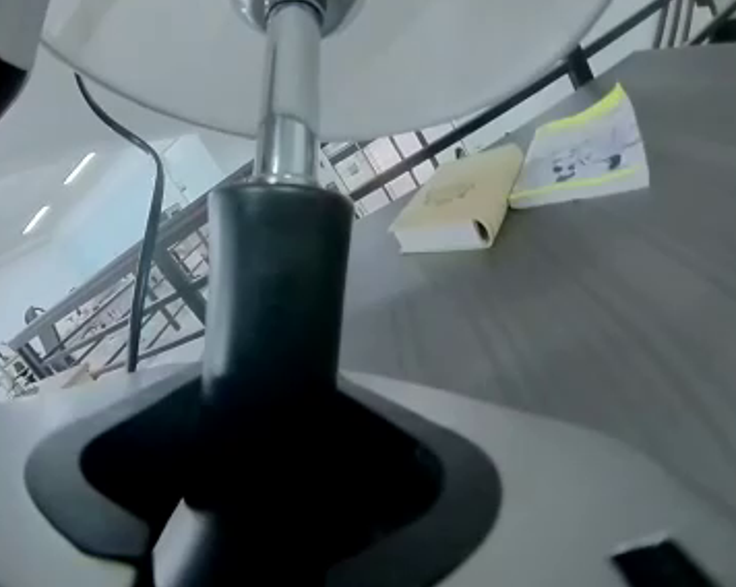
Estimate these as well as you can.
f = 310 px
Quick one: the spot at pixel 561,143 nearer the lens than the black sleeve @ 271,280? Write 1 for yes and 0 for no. 0
